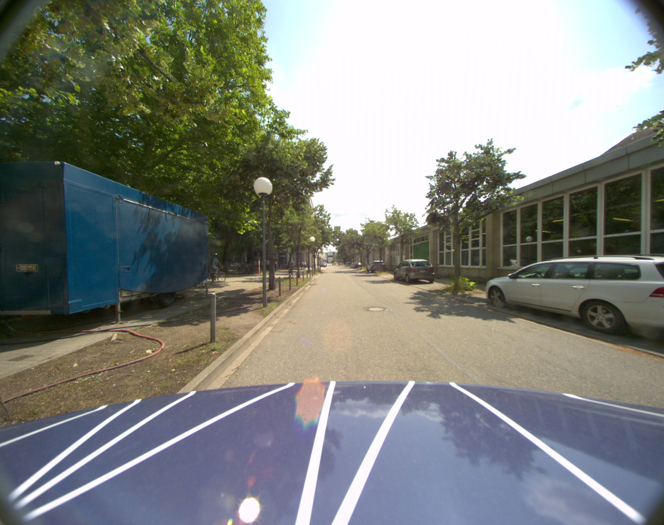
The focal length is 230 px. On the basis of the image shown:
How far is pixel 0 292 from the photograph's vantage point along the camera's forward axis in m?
3.86

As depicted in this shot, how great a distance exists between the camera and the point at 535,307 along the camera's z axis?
229 inches

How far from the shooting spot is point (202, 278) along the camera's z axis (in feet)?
26.5

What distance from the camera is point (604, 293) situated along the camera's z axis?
4.45 meters

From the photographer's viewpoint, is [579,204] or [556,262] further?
[579,204]

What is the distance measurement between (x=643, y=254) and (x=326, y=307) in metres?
9.77

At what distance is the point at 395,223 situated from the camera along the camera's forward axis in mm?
19935

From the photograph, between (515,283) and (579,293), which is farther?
(515,283)

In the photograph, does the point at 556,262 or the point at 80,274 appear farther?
the point at 556,262

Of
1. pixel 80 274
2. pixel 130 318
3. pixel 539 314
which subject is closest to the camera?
pixel 80 274

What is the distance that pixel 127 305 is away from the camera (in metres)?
5.25

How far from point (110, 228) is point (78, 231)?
60 cm

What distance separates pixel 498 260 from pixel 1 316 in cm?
1718

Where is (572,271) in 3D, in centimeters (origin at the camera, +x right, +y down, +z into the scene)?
(542, 15, 527)

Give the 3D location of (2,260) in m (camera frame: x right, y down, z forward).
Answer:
(-5.48, -0.07, 3.86)

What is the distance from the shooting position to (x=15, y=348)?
13.1 ft

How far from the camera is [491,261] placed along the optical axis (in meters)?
13.0

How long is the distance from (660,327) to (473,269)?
41.1ft

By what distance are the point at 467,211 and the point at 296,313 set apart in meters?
9.13

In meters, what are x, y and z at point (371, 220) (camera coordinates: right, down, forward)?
(5.99, -7.02, 37.07)

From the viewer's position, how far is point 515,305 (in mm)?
6477

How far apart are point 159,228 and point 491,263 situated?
49.4 ft

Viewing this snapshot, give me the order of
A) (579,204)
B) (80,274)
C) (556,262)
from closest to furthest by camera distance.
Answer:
1. (80,274)
2. (556,262)
3. (579,204)
